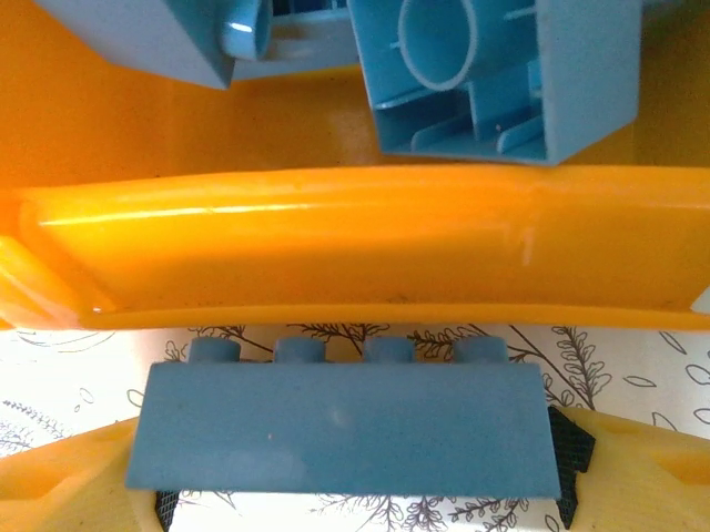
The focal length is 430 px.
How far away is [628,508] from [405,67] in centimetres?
7.6

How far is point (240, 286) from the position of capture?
0.203 ft

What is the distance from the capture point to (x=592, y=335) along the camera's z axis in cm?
9.3

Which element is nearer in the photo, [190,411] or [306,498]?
[190,411]

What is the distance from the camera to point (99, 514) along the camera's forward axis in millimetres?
64

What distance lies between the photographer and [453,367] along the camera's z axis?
71 millimetres

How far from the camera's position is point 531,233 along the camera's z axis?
0.169ft

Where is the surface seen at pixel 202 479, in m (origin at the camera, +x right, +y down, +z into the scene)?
(-0.024, 0.033, 0.066)

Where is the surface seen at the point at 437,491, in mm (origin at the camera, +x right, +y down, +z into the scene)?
(12, 34, 64)

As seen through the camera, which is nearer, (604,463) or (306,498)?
(604,463)

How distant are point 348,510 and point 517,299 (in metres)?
0.068

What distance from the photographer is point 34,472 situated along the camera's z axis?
0.069 m

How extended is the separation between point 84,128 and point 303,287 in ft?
0.157

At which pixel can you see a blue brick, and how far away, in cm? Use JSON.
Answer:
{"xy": [338, 427], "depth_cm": 6.8}

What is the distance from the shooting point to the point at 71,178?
0.069m

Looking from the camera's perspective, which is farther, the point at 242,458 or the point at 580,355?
the point at 580,355

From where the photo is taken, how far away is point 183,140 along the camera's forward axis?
94 mm

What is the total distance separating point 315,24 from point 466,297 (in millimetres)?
48
